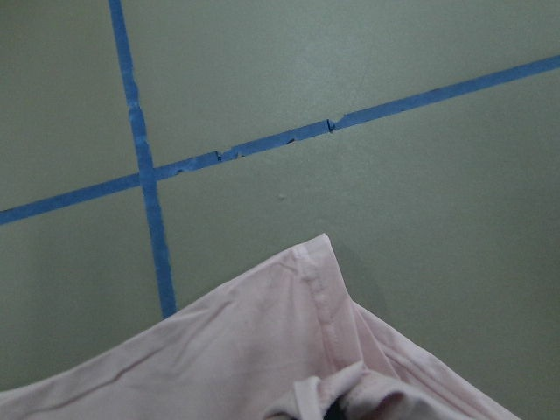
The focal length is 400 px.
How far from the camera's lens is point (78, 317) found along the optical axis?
0.757 feet

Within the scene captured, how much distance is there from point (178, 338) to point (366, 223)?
12.7cm

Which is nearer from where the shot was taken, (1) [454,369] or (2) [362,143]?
(1) [454,369]

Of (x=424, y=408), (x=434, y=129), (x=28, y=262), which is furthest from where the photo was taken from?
(x=434, y=129)

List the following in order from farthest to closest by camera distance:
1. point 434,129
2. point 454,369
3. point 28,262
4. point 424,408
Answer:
point 434,129 → point 28,262 → point 454,369 → point 424,408

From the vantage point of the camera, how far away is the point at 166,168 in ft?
0.881

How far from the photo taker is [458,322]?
0.722 feet

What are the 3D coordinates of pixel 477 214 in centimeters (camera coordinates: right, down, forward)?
(11.9, 0.4, 24.4)

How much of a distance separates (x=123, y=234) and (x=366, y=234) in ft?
0.487

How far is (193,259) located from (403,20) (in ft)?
0.784

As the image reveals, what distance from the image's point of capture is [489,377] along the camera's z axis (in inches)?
8.18

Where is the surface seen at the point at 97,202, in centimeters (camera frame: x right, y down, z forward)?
(-11.8, -0.4, 26.0)

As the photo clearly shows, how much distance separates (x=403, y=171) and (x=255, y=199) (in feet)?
0.316

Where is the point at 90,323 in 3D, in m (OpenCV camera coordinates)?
(-0.108, 0.065, 0.229)

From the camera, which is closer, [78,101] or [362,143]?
[362,143]

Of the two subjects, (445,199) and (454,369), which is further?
(445,199)

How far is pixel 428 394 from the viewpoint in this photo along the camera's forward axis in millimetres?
206

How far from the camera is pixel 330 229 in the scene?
245mm

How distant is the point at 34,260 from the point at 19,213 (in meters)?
0.036

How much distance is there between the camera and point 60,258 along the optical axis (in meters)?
0.246

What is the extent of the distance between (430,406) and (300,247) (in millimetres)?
105

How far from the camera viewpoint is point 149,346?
0.728 feet

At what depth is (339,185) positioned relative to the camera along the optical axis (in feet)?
0.844
